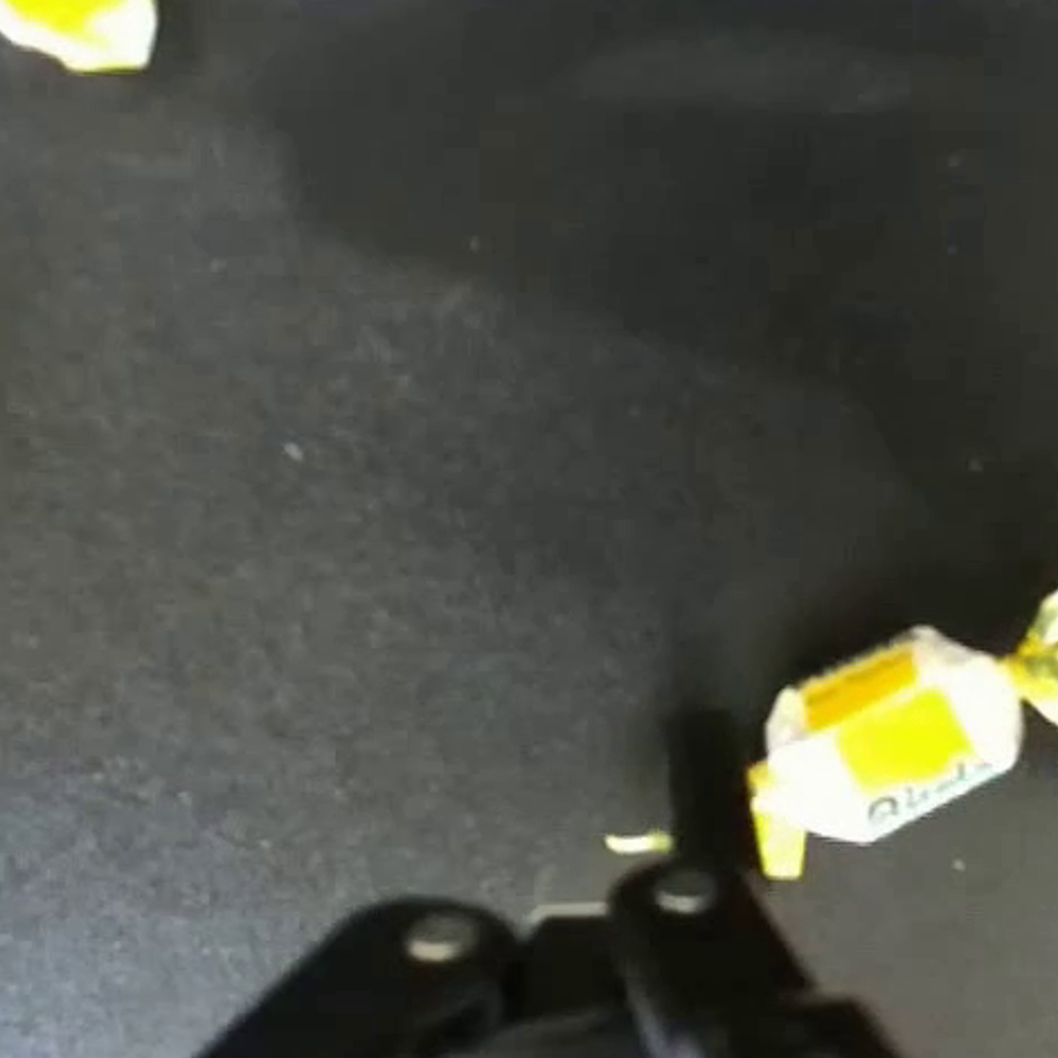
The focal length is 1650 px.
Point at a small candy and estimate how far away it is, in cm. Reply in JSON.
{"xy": [888, 734], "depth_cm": 16.4}
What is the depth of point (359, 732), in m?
0.181
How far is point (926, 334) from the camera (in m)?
0.163
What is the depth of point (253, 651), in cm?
17.7
